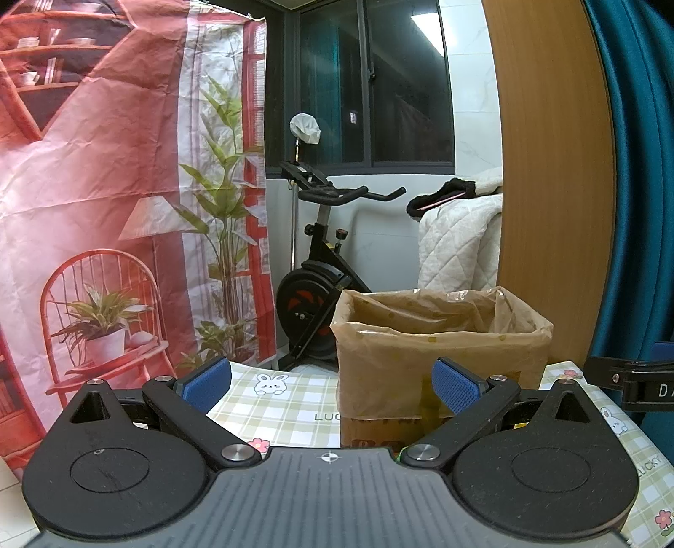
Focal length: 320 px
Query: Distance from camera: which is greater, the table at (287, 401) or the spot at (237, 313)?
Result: spot at (237, 313)
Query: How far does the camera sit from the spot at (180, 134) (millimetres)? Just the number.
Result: 847
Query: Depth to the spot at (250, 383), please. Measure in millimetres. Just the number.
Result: 657
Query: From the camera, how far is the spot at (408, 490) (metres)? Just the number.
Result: 0.05
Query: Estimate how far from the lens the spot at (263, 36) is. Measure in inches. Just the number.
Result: 39
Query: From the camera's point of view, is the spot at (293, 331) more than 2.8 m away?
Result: No
